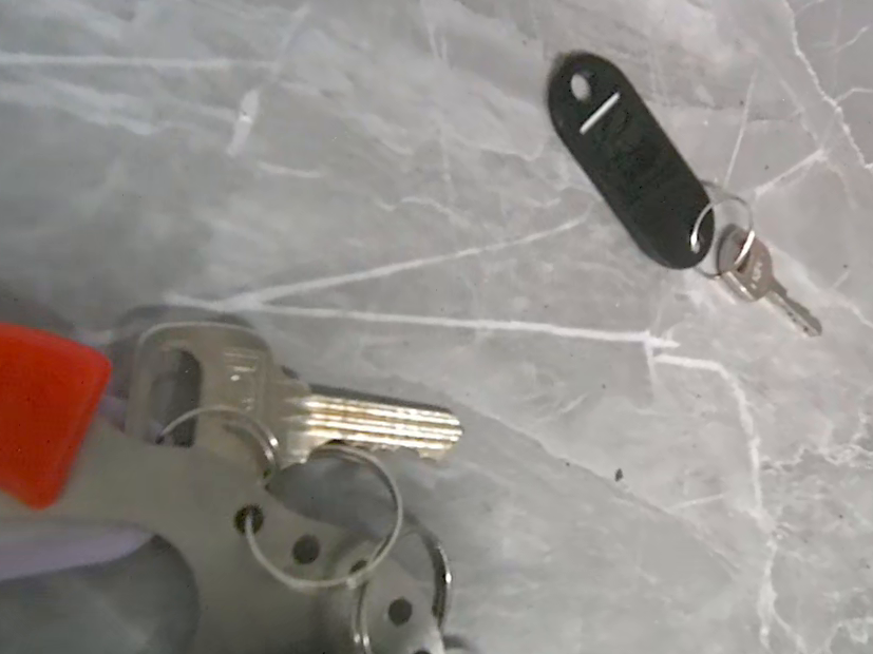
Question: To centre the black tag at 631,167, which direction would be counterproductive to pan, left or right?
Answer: Left.

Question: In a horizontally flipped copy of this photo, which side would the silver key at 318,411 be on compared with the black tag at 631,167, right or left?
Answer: Right.

